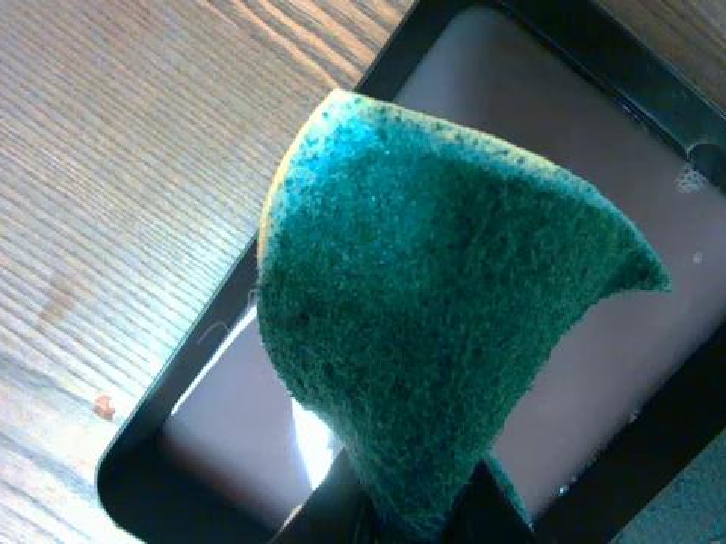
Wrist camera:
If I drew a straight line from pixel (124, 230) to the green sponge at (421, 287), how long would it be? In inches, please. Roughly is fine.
Around 8in.

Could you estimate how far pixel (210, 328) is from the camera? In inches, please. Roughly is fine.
Around 8in.

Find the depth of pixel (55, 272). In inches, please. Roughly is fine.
Around 9in.

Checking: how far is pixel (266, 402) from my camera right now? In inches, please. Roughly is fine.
Around 9in.

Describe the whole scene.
A teal-green scouring sponge with a pale yellow edge is pinched in dark gripper jaws at the bottom of the view. Behind it is a black-rimmed rectangular tray with a shiny greyish interior and a few small bubbles. The tray sits at an angle on a surface with a striped wood grain.

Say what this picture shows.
A gripper holds a bent green sponge with a yellowish edge over a dark tray on a wood-grain surface.

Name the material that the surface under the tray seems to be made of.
It seems to be wood or a wood-look material.

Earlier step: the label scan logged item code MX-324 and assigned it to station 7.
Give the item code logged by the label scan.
MX-324

